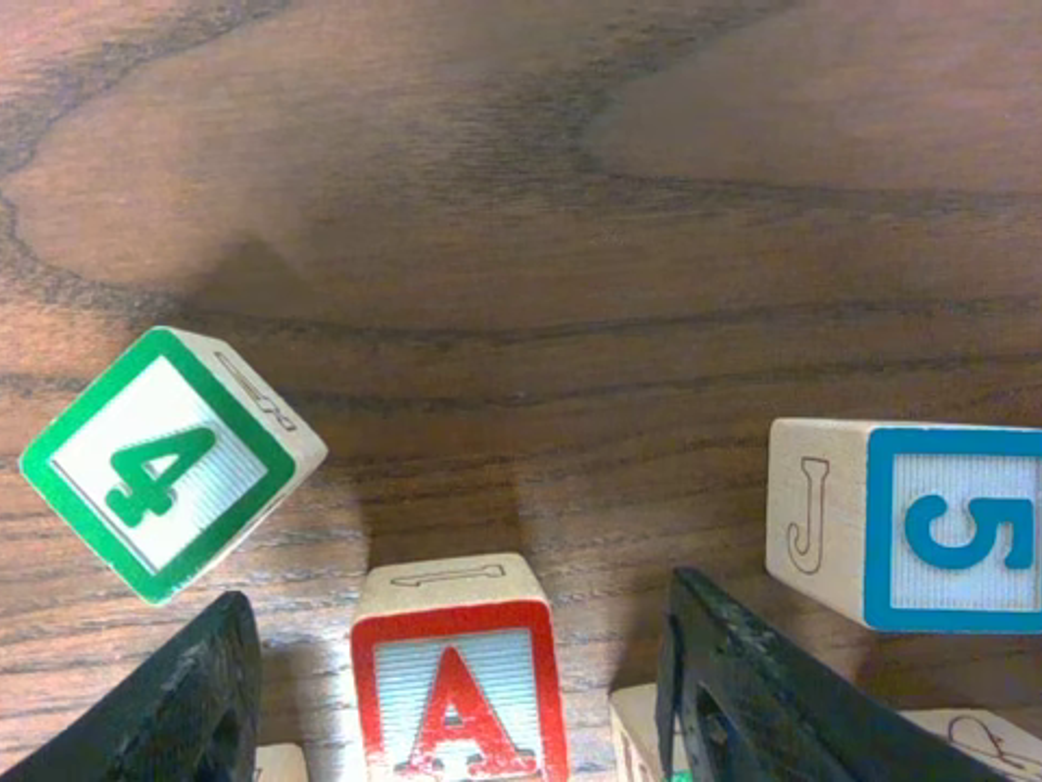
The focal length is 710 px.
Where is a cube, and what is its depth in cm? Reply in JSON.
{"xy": [181, 448], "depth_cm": 10.2}
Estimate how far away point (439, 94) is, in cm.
13.5
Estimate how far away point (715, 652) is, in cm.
7.3
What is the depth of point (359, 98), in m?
0.14
